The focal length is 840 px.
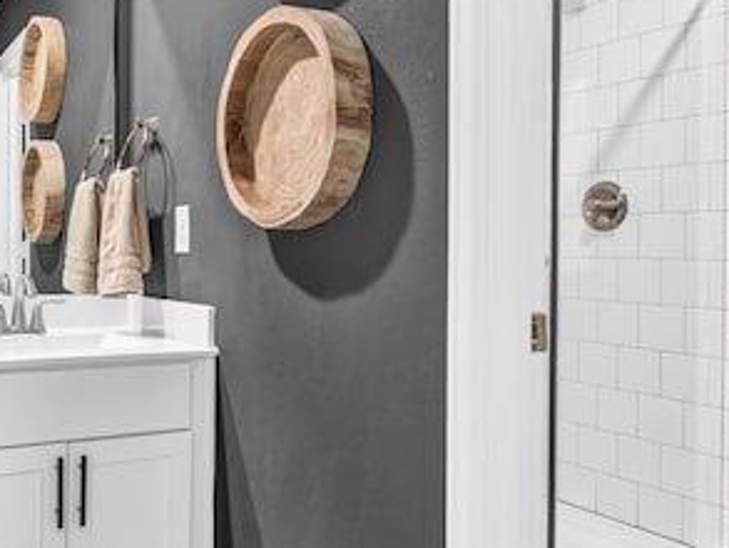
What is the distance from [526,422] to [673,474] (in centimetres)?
185

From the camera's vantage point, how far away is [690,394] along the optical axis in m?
3.04

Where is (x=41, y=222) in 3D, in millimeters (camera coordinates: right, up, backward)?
(-949, 150, -2349)

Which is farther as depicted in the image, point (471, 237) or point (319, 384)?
point (319, 384)

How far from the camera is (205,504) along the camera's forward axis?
2081mm

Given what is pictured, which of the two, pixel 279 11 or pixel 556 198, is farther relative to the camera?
pixel 556 198

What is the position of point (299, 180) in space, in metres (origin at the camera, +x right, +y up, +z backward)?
(-0.14, 0.19, -1.72)

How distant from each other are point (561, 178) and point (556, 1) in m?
0.56

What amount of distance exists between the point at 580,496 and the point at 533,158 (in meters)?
2.14

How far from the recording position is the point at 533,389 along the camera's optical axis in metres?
1.42

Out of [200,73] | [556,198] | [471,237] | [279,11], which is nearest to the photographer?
[471,237]

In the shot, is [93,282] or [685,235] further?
[685,235]

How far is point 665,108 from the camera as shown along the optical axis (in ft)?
9.97

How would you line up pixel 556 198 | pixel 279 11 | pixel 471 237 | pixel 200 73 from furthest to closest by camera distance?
pixel 556 198 > pixel 200 73 > pixel 279 11 > pixel 471 237

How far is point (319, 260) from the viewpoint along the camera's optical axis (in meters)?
1.75

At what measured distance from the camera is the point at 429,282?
148cm

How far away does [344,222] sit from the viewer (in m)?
1.68

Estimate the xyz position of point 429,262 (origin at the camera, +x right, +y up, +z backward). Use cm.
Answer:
(10, 2, -148)

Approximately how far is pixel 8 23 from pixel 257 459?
1.42m

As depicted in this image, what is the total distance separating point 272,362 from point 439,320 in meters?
0.56

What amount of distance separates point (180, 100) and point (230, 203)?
397 mm

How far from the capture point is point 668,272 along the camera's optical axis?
3053 millimetres

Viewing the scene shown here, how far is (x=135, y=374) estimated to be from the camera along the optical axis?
195 cm
